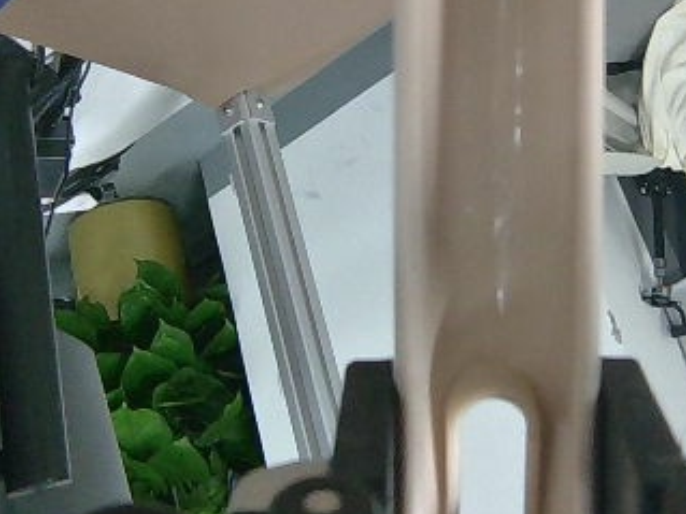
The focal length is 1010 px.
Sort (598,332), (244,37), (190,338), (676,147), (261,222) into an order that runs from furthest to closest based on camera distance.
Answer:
1. (190,338)
2. (676,147)
3. (261,222)
4. (244,37)
5. (598,332)

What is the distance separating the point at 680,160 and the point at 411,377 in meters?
1.652

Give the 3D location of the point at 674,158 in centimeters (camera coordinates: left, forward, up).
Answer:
(-57.2, 169.1, 16.9)

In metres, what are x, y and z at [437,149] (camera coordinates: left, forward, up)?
(-0.014, 0.147, 0.016)

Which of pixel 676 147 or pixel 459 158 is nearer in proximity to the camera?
pixel 459 158

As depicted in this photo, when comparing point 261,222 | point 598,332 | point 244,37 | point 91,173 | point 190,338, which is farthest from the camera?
point 190,338

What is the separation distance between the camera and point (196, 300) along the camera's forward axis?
217.6 cm

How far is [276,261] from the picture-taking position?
0.755m

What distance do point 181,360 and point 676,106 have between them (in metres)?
1.041

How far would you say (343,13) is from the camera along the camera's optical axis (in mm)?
709

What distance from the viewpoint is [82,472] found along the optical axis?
0.798 metres

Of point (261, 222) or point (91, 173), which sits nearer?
point (261, 222)

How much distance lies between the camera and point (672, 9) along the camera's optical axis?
5.173ft

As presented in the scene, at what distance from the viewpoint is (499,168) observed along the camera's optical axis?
14.5 centimetres

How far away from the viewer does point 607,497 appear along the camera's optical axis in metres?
0.138

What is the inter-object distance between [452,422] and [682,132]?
1.632m

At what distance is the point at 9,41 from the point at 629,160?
123.9cm

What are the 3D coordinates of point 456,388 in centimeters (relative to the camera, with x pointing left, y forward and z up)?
(-1.7, 14.9, -1.9)

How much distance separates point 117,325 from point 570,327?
6.579 feet

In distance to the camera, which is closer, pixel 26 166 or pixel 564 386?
pixel 564 386

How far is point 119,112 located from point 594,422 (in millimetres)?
794

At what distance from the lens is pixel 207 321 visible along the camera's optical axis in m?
2.078

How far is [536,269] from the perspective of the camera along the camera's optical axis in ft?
0.473
